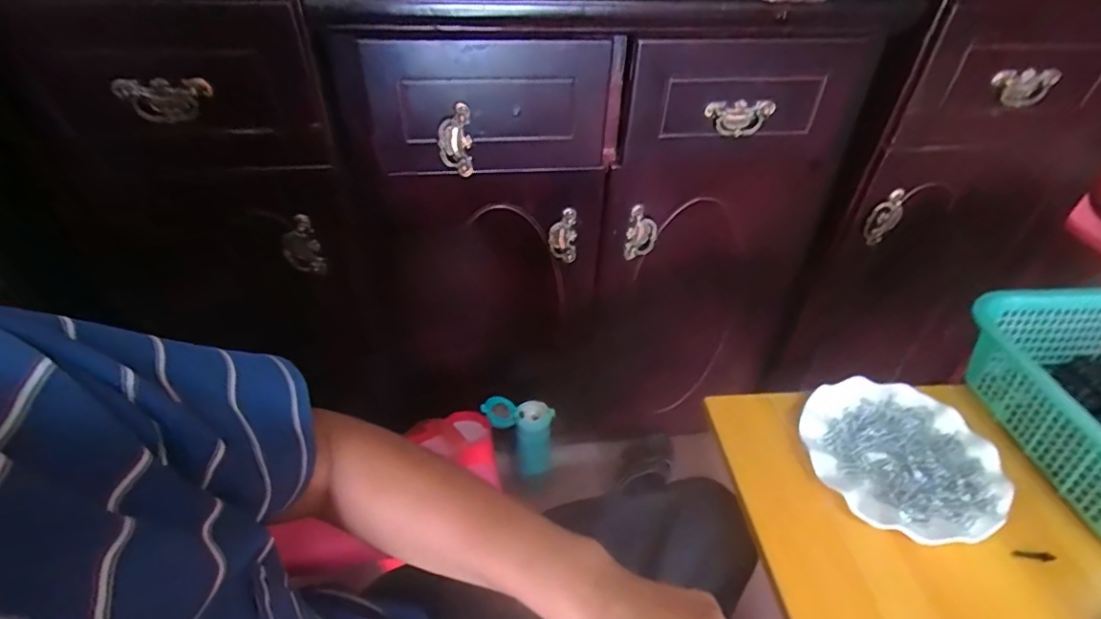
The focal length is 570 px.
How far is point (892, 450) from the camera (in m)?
0.559
